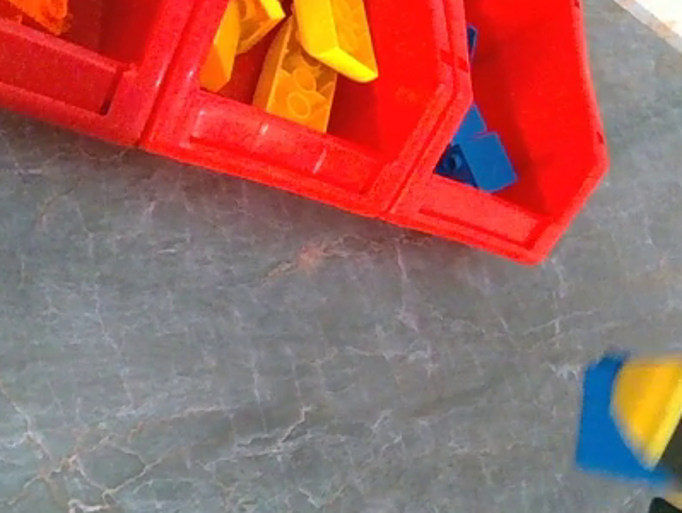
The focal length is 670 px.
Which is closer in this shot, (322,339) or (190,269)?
(190,269)

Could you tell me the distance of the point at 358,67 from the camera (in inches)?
12.25

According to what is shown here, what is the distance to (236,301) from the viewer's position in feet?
0.949

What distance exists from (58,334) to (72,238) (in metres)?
0.038

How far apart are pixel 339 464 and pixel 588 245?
0.281 m

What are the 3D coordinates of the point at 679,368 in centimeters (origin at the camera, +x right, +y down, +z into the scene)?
(10.5, 3.5, 21.3)

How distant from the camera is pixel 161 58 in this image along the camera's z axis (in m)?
0.233

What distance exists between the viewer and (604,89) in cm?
58.1

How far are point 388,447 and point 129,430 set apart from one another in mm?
130

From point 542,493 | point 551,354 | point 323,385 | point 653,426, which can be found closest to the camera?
point 653,426

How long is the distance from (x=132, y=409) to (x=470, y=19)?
0.332 meters

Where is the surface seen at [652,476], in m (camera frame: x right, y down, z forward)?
(0.095, 0.067, 0.207)

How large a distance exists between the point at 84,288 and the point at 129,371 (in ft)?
0.118

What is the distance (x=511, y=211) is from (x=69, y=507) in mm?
255

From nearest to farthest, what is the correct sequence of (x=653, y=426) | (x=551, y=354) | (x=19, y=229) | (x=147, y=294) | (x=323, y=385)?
(x=653, y=426)
(x=19, y=229)
(x=147, y=294)
(x=323, y=385)
(x=551, y=354)

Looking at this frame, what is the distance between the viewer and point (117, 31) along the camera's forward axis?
0.854 feet

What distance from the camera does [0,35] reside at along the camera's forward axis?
21.0cm

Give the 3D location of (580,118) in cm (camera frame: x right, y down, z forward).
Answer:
(13.1, -7.5, 37.9)

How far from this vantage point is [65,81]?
0.742 feet

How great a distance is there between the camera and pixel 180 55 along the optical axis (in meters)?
0.234

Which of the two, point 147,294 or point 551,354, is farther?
point 551,354

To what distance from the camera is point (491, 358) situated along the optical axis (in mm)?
388

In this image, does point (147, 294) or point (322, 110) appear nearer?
point (147, 294)
